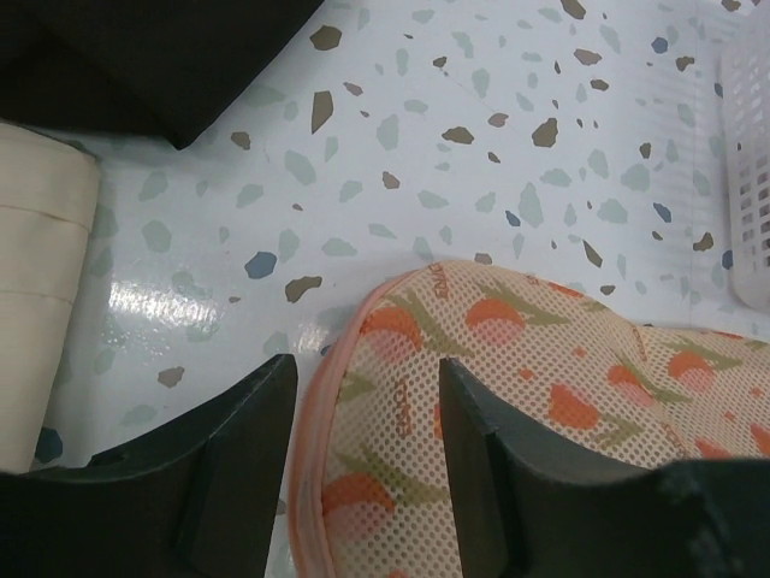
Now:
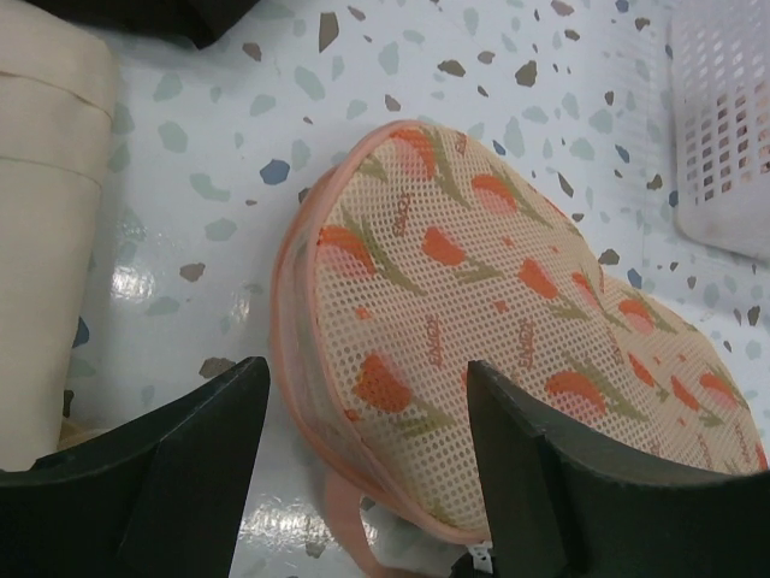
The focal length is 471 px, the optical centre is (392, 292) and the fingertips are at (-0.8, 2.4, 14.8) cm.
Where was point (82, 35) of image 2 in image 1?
[58, 149]
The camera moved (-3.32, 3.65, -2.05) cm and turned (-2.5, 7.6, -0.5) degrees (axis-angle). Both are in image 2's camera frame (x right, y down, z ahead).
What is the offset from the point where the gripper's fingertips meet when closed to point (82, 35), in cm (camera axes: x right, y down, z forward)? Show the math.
Same point in image 1: (58, 149)
Lens distortion: small
Without the rotation = (58, 149) rotated by (2.5, -7.6, 0.5) degrees = (-51, 105)
Disparity in x = -51 - 82 = -133 px
Pixels from centre = -51 - 392 = -443 px
Depth = (focal length * move right - pixels from centre * move ahead) / disparity = (471 * (-3.32) - (-443) * (-2.05)) / (-133) = (-1563.72 - 908.15) / (-133) = -2471.87 / (-133) = 18.6 cm
Right of the camera ≈ -12.5 cm
Down from the camera ≈ -10.3 cm
From the fingertips = (right, down, depth) - fingertips = (-12.5, -10.3, 18.6) - (-0.8, 2.4, 14.8) = (-11.7, -12.7, 3.8) cm
If I closed now, would that point be between the fingertips? no
